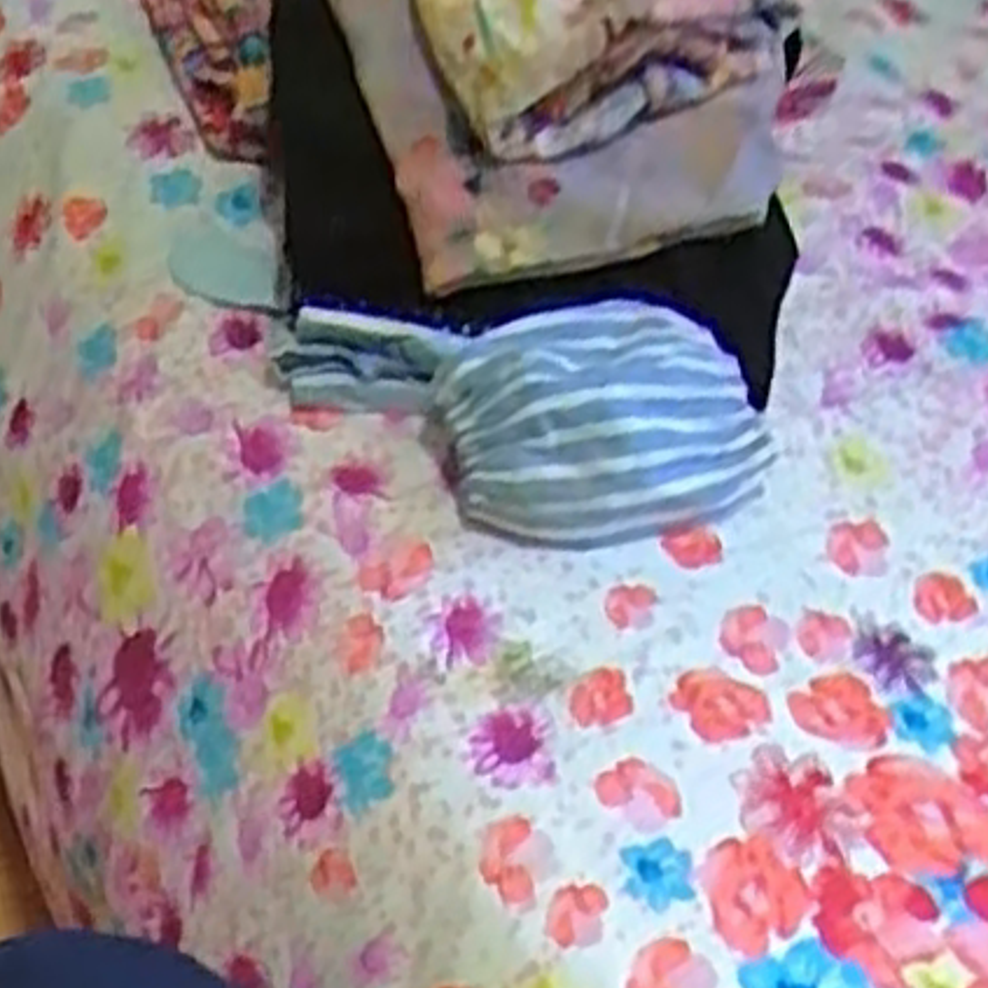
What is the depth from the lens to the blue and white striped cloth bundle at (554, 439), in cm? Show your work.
Opposite edges: (294, 403), (751, 400)
Physical span parallel to the image plane ≈ 18.4 cm
Apparent span = sqrt((751 - 294)^2 + (403 - 400)^2) = 457 px
Focal length ≈ 1460 px
Depth = focal length * physical span / apparent span = 1460 * 18.4 / 457 = 58.8 cm
